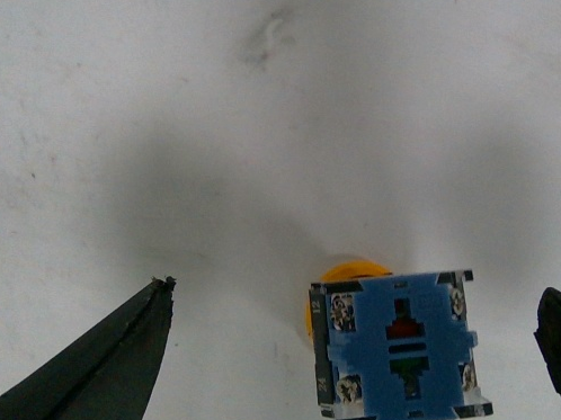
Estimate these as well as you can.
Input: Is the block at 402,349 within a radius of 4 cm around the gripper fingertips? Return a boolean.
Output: True
